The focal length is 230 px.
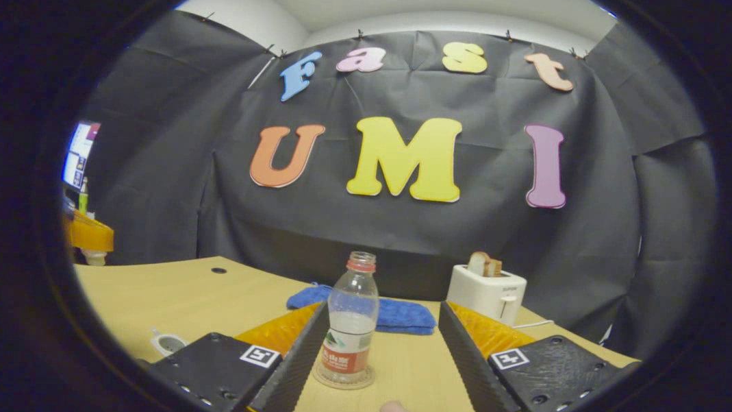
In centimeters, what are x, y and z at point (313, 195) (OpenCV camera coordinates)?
(-19.4, -4.6, 79.8)

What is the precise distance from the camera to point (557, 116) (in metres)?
0.498

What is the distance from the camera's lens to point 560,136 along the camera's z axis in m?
0.479

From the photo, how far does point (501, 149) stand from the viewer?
592 mm

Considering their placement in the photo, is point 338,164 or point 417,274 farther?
point 338,164

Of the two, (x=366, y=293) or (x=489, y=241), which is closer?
(x=366, y=293)

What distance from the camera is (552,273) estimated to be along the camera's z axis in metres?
0.485

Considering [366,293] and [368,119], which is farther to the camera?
[368,119]

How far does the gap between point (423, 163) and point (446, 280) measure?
0.439 m

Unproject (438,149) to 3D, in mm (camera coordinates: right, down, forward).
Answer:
(237, -216, 675)

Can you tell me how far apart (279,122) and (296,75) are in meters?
0.394

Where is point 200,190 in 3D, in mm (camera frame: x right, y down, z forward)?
(-918, -101, 942)

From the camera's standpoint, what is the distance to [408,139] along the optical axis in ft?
2.356

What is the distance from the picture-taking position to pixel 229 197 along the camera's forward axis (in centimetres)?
93.5

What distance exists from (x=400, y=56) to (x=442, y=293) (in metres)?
1.162

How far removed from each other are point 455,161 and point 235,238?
1007 mm

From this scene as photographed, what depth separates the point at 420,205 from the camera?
2.207 feet

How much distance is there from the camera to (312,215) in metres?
0.782

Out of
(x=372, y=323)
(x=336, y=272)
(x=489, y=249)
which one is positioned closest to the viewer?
(x=372, y=323)

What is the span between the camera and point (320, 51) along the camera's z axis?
100.0 cm

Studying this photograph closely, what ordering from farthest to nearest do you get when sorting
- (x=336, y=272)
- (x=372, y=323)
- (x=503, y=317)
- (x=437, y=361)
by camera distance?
(x=336, y=272) > (x=503, y=317) > (x=437, y=361) > (x=372, y=323)

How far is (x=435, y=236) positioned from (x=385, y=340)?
38.0cm

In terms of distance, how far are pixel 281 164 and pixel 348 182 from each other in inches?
13.06
